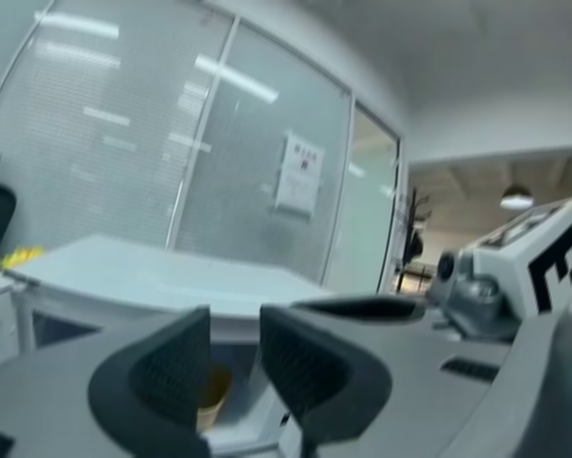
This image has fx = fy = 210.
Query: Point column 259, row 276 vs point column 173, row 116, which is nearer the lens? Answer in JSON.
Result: {"value": "point column 259, row 276"}
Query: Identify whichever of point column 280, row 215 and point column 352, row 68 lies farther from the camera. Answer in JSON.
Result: {"value": "point column 352, row 68"}
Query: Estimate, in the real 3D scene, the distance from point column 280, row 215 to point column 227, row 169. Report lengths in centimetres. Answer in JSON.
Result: {"value_cm": 42.0}
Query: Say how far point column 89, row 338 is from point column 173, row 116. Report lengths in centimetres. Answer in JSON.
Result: {"value_cm": 106.7}
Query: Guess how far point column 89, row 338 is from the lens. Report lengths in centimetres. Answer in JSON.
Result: {"value_cm": 5.5}
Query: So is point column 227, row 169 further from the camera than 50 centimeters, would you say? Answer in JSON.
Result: {"value": true}
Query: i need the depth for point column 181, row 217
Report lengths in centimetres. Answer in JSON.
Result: {"value_cm": 91.4}
